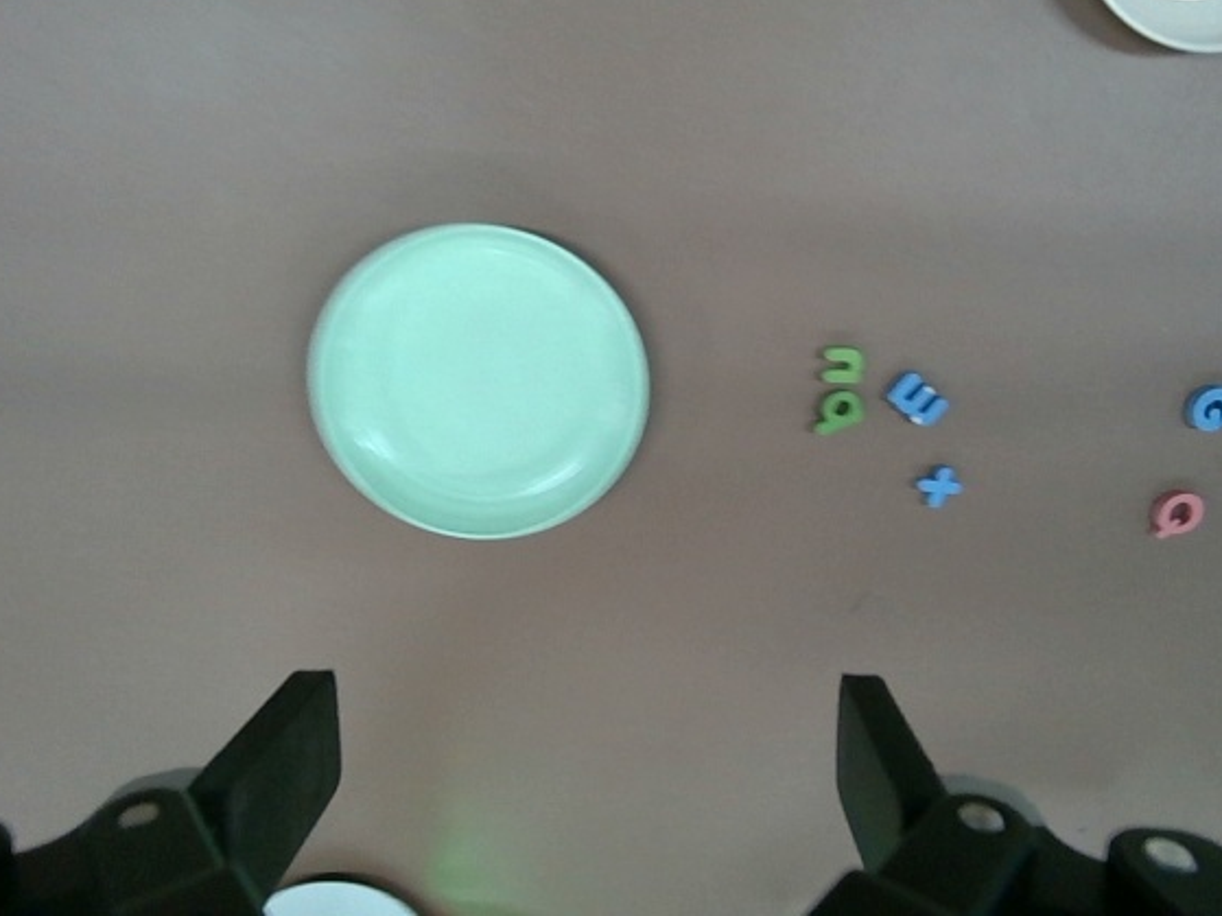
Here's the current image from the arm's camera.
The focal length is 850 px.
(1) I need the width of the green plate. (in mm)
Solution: Just about 203 mm.
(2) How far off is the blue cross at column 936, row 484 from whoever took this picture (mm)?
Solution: It's 583 mm away.
